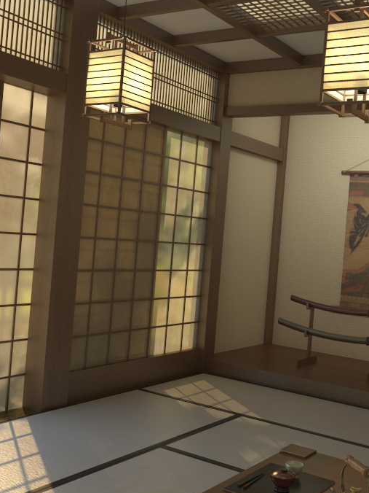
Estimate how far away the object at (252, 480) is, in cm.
259.8
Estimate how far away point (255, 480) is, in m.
2.58
